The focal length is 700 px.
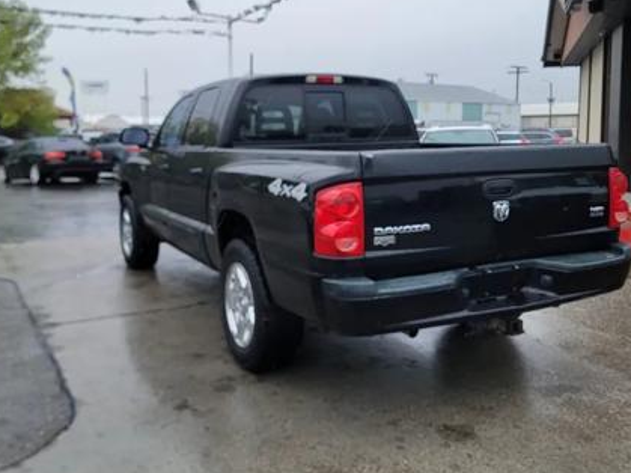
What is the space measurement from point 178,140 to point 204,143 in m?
0.71

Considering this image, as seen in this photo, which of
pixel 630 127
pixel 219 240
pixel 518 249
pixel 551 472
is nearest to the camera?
pixel 551 472

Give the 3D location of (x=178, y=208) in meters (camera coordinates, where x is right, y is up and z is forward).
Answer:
(-1.15, 0.24, 5.90)

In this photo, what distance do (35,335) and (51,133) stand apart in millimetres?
47739

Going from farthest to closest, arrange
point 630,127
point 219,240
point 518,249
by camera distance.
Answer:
point 630,127
point 219,240
point 518,249

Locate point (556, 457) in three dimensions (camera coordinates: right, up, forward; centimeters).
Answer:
(113, -103, 336)

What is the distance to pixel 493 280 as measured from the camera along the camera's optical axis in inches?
145

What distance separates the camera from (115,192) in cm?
1797

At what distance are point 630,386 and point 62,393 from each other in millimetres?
3387

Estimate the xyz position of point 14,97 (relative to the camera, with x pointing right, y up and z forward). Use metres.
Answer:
(-18.39, 8.51, 42.64)

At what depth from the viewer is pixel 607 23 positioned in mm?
13677

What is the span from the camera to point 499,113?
257ft

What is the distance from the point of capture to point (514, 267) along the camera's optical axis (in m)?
3.76

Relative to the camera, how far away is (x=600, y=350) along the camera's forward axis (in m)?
4.80

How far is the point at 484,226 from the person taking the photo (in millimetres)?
3671

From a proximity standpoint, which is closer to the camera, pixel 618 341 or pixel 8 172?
pixel 618 341

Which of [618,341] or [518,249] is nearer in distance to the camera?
[518,249]

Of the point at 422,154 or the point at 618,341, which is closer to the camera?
the point at 422,154

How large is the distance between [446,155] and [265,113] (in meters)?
2.09

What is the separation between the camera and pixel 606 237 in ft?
13.6

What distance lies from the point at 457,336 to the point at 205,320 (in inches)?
79.8

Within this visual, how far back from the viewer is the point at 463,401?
4038mm

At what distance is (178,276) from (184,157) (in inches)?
83.3
